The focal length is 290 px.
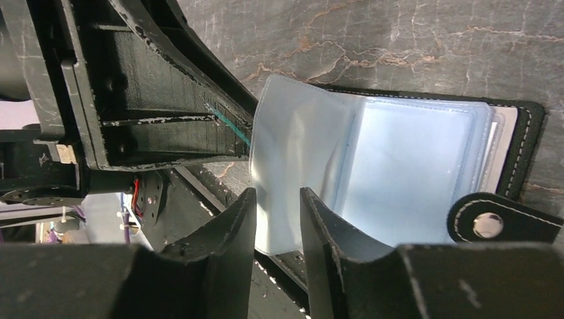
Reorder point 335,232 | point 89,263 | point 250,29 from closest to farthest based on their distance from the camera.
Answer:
point 89,263
point 335,232
point 250,29

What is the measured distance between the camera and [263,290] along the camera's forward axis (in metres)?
0.230

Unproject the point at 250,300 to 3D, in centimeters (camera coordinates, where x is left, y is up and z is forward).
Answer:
(2.5, -11.8, 24.0)

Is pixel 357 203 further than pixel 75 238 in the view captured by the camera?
No

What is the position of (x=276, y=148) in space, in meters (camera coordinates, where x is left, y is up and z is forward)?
(0.002, 0.006, 0.150)

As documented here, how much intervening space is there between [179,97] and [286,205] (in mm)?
77

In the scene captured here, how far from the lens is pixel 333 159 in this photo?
16.9 centimetres

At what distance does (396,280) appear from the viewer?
0.034 meters

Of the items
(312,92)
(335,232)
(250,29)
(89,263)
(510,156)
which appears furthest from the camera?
(250,29)

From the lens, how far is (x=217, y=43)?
0.276 meters

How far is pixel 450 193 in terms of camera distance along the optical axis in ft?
0.426

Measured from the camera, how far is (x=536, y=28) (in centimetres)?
11.5

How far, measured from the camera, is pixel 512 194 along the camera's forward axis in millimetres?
117

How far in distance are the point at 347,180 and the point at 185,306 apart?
0.132 m

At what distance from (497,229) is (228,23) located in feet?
0.835

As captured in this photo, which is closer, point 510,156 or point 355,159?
point 510,156

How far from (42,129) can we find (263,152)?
0.321ft

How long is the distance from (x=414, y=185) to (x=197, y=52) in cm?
13.1

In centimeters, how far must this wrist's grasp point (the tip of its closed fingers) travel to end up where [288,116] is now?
4.0

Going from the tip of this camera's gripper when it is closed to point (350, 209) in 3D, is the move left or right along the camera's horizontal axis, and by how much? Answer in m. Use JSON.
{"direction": "right", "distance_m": 0.041}

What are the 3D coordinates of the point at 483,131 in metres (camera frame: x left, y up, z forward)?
(-0.084, 0.012, 0.119)

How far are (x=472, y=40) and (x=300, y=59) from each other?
105mm

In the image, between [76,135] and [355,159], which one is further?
[355,159]

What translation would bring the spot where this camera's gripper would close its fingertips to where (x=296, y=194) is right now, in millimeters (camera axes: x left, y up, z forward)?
(-10, -2, 10)

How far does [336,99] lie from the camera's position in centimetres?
16.1

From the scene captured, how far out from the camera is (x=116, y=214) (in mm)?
460

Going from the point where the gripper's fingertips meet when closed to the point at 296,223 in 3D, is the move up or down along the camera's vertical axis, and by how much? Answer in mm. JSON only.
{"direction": "down", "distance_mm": 19}
